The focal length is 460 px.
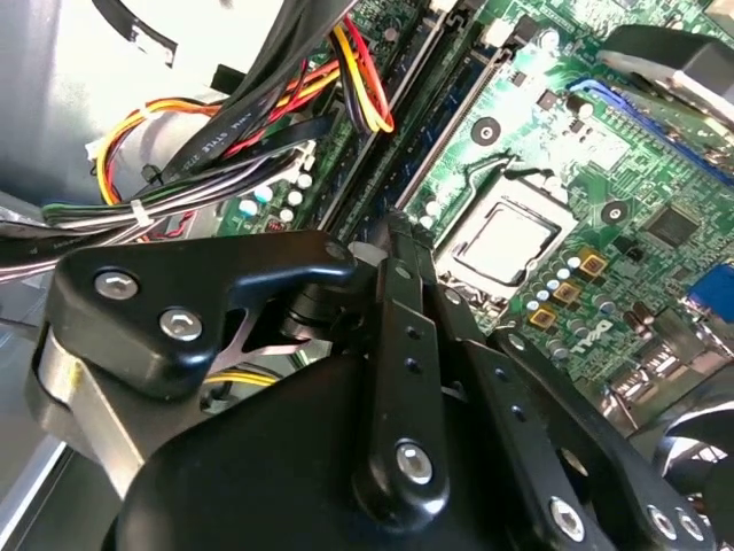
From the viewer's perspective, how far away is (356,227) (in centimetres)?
20.2

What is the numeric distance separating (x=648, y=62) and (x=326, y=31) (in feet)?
0.290

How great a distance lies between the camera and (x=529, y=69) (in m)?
0.171

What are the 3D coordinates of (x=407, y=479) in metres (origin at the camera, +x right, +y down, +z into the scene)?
(0.006, 0.027, 0.060)

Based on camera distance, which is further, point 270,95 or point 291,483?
point 270,95

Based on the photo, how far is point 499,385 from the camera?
8.8 cm

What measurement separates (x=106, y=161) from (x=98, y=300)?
0.137 meters

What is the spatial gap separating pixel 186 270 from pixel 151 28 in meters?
0.081

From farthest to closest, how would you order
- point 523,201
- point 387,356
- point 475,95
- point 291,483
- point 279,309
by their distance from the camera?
point 523,201, point 475,95, point 279,309, point 387,356, point 291,483

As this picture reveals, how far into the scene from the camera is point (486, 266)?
0.704 feet

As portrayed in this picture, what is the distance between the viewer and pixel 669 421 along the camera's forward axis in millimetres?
206

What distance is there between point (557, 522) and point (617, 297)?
20.2 cm

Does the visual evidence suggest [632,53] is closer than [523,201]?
Yes

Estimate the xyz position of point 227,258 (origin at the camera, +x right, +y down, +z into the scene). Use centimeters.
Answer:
(-2.8, -0.3, 9.3)

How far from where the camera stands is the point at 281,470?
61mm

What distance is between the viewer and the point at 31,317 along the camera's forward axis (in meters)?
0.151

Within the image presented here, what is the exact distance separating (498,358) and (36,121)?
21.6cm

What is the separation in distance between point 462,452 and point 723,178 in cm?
19.6

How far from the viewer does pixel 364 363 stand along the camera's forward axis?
8.8 cm

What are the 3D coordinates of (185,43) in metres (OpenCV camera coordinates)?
(-0.050, -0.064, 0.126)

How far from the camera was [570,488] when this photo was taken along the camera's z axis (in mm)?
70

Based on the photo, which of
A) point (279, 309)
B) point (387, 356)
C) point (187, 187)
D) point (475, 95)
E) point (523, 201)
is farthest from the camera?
point (523, 201)

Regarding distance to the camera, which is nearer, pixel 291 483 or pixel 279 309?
pixel 291 483
